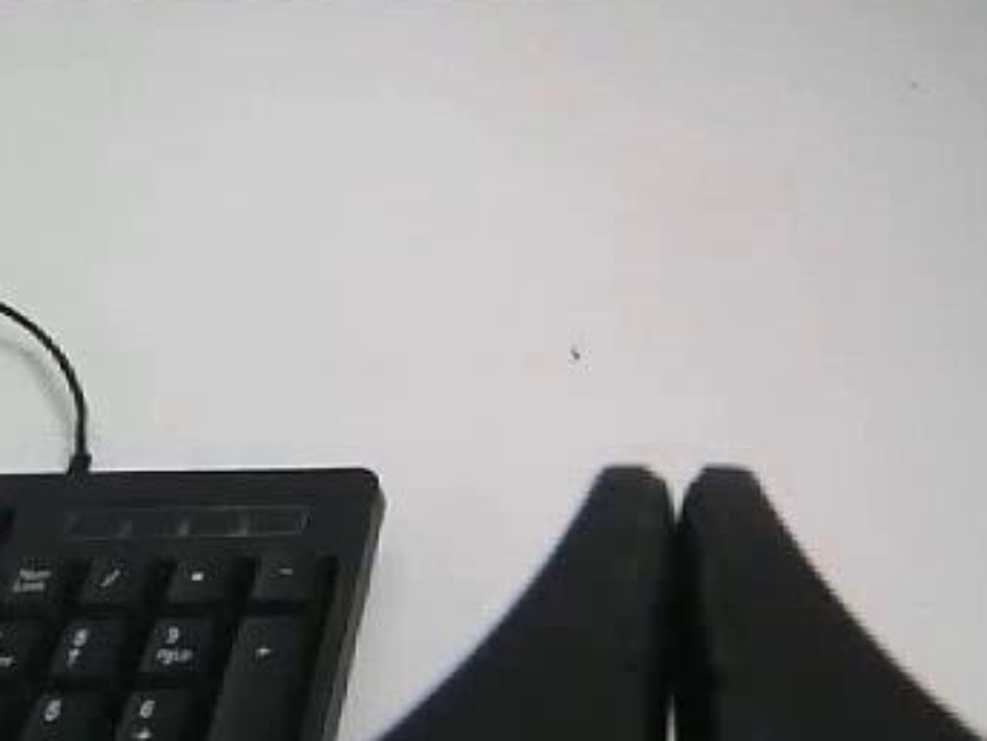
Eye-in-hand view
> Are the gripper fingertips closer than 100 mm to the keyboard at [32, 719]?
No.
